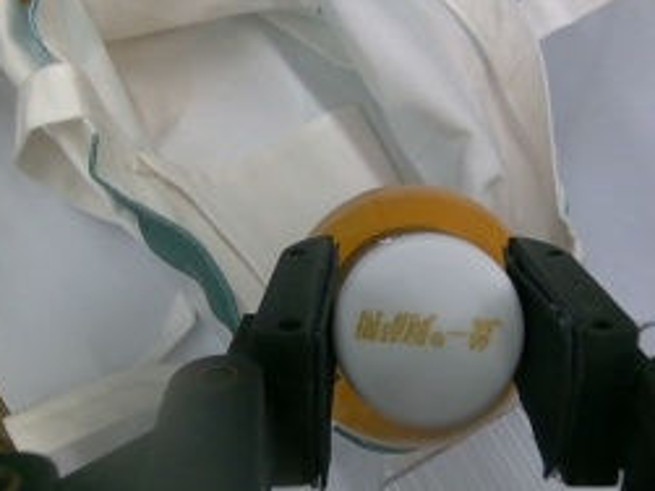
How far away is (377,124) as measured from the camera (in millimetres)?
329

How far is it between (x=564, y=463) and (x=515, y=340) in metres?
0.02

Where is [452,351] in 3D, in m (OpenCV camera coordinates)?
(0.019, 0.016, 0.086)

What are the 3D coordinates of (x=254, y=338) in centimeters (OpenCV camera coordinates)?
(-1.0, 1.2, 7.7)

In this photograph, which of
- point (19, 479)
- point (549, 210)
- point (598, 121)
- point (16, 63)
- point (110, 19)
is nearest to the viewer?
point (19, 479)

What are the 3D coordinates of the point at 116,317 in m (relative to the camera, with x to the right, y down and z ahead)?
(-0.123, 0.042, 0.342)

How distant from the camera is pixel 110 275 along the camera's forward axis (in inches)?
13.55

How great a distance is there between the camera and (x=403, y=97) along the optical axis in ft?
0.80

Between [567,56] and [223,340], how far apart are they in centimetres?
26.3

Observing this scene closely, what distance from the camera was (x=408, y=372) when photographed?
3.42 inches

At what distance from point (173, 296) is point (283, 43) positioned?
16.2cm

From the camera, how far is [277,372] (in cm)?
7.7

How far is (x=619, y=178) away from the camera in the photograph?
31.9cm

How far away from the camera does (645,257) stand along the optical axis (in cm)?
31.5

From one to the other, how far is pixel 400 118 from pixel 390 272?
17.8 centimetres

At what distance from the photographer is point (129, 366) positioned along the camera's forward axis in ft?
1.11

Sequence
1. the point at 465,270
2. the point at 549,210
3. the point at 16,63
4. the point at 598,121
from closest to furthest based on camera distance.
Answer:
the point at 465,270 < the point at 549,210 < the point at 16,63 < the point at 598,121

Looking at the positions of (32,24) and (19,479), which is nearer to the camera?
(19,479)

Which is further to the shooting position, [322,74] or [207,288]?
[322,74]

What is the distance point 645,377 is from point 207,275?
0.599 ft

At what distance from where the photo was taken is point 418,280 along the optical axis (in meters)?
0.09

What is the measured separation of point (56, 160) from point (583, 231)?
0.29 metres

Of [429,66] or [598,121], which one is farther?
[598,121]
